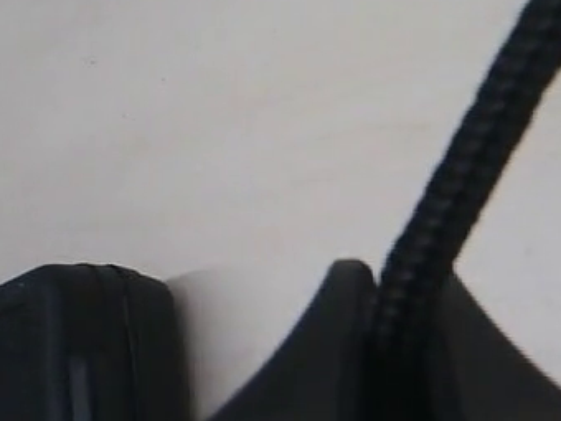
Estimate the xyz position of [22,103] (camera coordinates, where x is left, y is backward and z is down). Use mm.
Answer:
(130, -426, -55)

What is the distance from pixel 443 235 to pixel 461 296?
0.55 inches

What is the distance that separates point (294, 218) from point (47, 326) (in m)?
0.091

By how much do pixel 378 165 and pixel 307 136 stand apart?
3.5cm

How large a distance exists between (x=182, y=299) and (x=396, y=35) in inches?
5.22

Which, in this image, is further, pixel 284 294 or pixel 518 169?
pixel 284 294

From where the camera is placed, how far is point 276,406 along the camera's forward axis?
0.079m

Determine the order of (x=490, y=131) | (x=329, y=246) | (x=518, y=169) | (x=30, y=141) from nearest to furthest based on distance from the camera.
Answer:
(x=490, y=131)
(x=518, y=169)
(x=329, y=246)
(x=30, y=141)

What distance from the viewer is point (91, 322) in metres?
0.289

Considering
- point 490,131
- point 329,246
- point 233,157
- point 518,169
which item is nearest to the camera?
point 490,131

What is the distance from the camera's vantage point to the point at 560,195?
24.8 centimetres

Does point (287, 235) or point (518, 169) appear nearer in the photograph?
point (518, 169)

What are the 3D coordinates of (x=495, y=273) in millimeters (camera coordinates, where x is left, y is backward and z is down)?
(-68, -255, 20)

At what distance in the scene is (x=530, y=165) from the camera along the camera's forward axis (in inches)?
10.04

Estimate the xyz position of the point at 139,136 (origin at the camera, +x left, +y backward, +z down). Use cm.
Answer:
(6.2, -36.7, -3.3)

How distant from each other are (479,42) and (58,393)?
180mm

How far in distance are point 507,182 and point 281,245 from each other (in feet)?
0.296

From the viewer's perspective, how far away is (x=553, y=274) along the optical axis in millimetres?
244

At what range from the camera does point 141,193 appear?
1.175 feet

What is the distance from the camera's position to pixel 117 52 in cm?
39.1

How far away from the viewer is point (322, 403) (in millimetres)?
79

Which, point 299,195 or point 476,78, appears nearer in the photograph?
point 476,78

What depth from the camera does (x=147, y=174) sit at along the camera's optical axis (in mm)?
359
